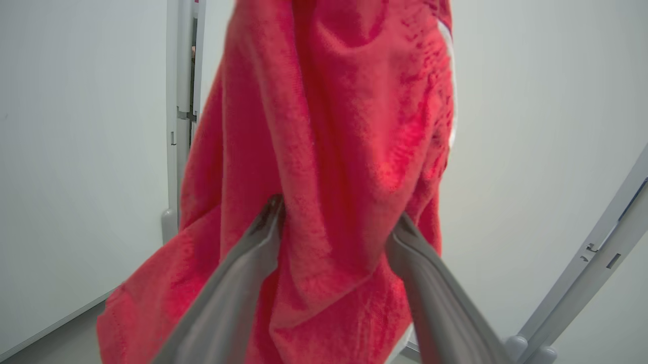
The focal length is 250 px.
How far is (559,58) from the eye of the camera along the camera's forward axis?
0.402 meters

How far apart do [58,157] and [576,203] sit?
0.957m

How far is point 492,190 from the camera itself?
498 mm

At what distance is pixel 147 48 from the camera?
0.495 meters

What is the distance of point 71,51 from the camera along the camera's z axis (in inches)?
15.20

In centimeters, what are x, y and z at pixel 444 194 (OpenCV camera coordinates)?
(26.2, 2.8, 53.2)

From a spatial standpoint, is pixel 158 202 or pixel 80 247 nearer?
pixel 80 247

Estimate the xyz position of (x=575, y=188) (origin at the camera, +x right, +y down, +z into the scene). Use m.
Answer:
(0.474, 0.012, 0.446)

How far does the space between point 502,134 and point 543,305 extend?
15.16 inches

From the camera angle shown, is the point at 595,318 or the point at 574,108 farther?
the point at 595,318

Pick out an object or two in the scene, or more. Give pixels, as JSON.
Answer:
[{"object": "garment", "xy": [329, 126]}]

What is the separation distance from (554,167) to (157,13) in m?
0.836

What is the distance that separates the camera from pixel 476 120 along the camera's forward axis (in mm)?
475

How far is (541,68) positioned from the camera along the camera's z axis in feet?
1.362

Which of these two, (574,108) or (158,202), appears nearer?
(574,108)

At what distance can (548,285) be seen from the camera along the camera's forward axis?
1.649 feet

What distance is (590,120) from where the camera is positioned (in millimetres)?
412

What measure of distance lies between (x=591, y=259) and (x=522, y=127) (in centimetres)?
30.4
